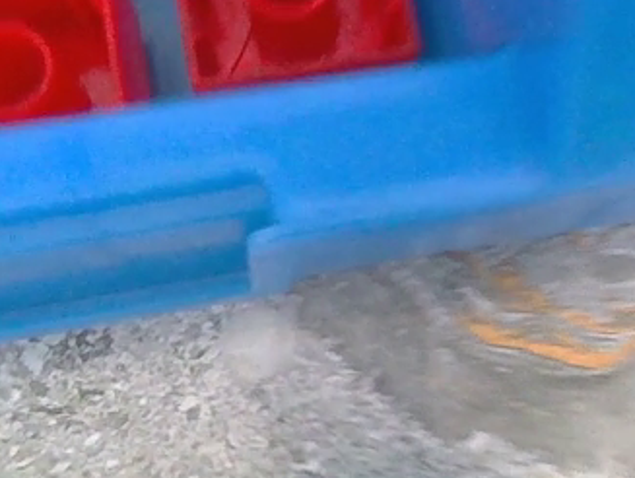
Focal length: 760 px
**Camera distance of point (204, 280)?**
100 mm

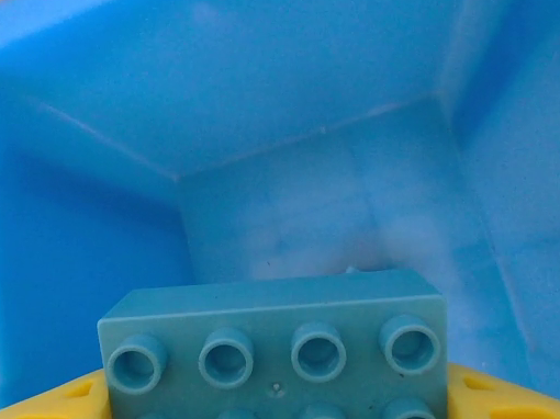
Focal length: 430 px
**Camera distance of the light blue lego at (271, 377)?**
75 mm

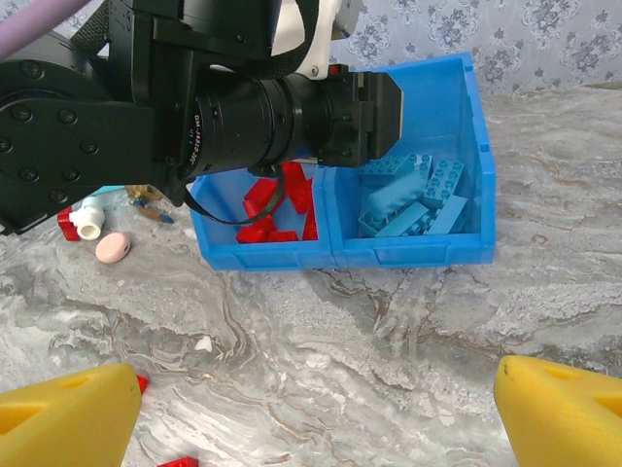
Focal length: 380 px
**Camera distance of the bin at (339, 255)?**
387 mm

